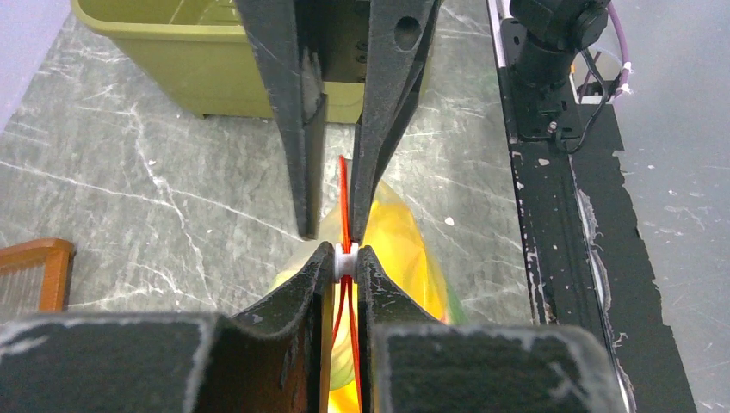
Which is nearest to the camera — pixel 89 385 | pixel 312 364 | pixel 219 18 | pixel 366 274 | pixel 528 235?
pixel 89 385

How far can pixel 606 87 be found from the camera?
0.44 meters

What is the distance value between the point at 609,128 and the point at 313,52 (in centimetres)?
42.4

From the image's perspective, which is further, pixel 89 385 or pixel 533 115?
pixel 533 115

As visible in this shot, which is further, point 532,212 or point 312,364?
point 532,212

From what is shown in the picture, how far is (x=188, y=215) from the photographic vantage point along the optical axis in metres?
0.44

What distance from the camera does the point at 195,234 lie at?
16.96 inches

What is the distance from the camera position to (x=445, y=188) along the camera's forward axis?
0.42 meters

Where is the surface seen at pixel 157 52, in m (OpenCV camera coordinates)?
(-0.206, -0.156, 0.365)

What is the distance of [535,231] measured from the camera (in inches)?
15.24

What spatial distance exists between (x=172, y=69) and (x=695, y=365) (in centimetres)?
57.2

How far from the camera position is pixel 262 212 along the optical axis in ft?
1.42

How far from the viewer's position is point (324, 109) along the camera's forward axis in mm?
145

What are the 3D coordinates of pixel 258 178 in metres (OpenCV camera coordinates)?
(-0.129, -0.037, 0.454)

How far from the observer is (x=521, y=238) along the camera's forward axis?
389 millimetres

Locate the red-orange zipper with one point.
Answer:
[343, 194]

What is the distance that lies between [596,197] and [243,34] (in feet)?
1.26

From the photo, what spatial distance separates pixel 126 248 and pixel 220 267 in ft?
0.41
